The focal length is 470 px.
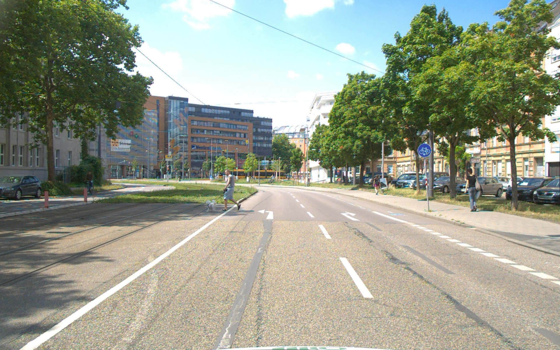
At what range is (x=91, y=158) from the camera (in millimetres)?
53011

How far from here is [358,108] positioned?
49166 millimetres

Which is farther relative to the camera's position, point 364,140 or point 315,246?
point 364,140

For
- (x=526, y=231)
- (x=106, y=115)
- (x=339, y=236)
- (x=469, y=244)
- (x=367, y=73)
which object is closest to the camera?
(x=469, y=244)

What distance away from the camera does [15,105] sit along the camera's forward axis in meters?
36.1

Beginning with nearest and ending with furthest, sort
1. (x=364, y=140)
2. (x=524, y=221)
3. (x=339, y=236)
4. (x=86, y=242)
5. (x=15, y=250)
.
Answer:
1. (x=15, y=250)
2. (x=86, y=242)
3. (x=339, y=236)
4. (x=524, y=221)
5. (x=364, y=140)

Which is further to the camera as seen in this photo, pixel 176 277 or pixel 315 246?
pixel 315 246

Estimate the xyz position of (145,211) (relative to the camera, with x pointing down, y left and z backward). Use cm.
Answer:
(153, 567, -1912)

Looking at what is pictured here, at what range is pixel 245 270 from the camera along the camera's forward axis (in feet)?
25.3

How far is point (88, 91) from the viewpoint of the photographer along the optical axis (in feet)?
103

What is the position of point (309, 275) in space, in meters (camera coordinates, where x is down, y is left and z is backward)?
(1.55, -0.39, -7.42)

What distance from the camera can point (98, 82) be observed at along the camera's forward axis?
32318mm

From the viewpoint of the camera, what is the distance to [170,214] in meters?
17.7

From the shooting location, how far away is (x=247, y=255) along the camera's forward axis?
920 centimetres

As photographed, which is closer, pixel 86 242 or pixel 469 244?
pixel 86 242

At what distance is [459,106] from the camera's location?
22.0 m

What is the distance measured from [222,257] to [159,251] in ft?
5.02

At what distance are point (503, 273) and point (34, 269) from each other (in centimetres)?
780

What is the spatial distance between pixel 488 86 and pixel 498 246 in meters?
8.86

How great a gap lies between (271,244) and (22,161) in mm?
46195

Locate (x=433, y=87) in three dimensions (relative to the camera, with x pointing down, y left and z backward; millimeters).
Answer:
(-3349, -6179, -19576)

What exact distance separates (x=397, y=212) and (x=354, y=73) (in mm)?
35945

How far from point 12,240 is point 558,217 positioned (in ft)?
55.5
